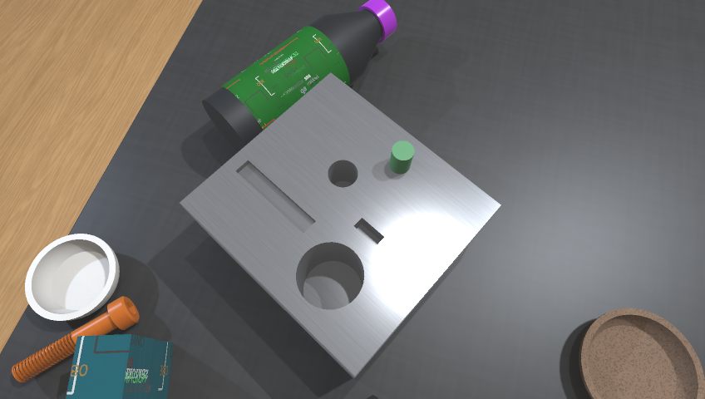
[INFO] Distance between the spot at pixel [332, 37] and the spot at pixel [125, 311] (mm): 218 mm
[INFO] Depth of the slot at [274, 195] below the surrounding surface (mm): 4 mm
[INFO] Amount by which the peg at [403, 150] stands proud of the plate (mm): 17 mm
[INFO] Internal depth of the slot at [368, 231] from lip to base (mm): 10 mm
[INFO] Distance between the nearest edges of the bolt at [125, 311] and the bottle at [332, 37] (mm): 116 mm
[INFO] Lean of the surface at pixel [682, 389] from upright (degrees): 37 deg
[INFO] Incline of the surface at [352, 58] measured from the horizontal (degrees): 57 deg
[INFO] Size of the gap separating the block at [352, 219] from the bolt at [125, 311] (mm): 62 mm
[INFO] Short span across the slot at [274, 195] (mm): 9 mm
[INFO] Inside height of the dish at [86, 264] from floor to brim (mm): 13 mm
